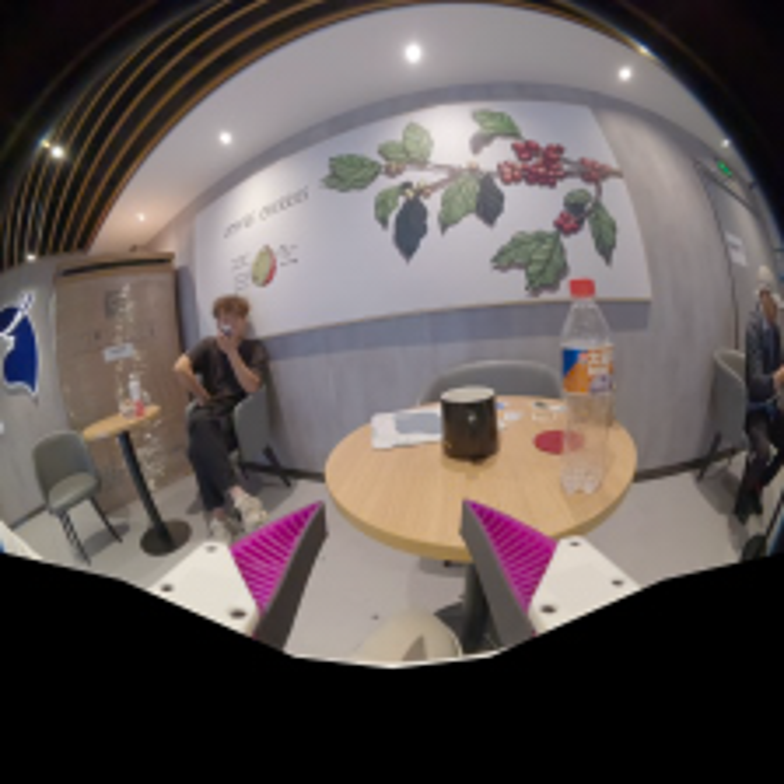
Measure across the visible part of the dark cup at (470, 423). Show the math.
Real span ≈ 8.1 cm
Edge pixels: (442, 423), (495, 423)
Apparent span = 495 - 442 = 53 px
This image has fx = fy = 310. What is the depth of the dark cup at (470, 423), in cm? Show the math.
Distance from the camera = focal length × real span / apparent span = 310 × 8.1 / 53 = 47.4 cm
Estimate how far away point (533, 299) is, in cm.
129.0
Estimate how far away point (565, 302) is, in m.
1.25
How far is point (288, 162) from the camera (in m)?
1.47
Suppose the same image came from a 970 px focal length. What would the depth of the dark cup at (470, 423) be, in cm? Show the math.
Distance from the camera = focal length × real span / apparent span = 970 × 8.1 / 53 = 148.2 cm
